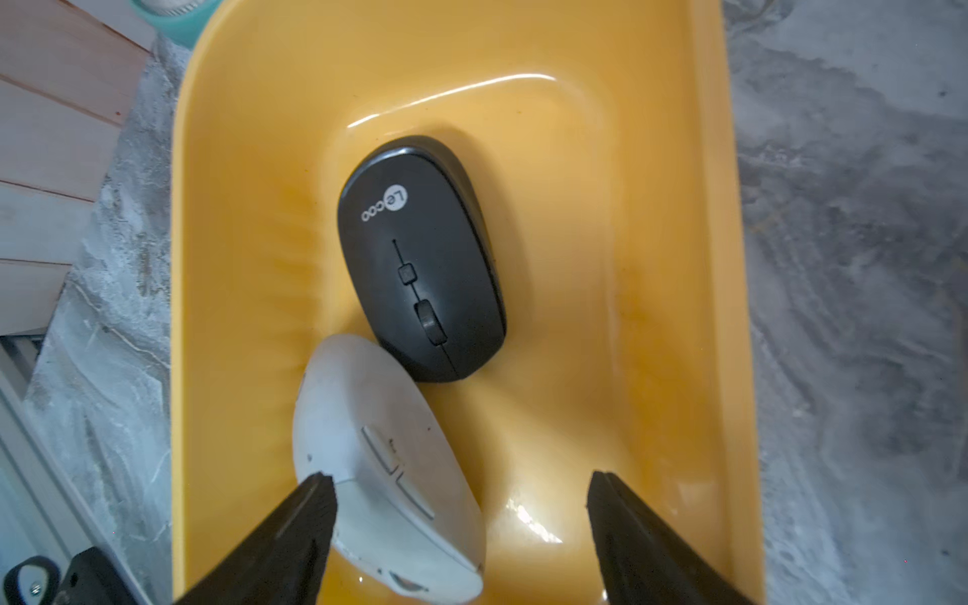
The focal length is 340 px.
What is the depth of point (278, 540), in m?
0.069
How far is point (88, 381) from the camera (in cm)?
24.4
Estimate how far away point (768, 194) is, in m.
0.118
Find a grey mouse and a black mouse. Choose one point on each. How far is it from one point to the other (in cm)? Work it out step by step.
Grey mouse: at (382, 472), depth ≈ 11.0 cm
Black mouse: at (419, 256), depth ≈ 13.5 cm
Difference across the image ≈ 6.9 cm
Depth difference = 13.5 − 11.0 = 2.5 cm
Straight-line distance = √(difference across the image² + depth difference²) = √(6.9² + 2.5²) = 7.3 cm
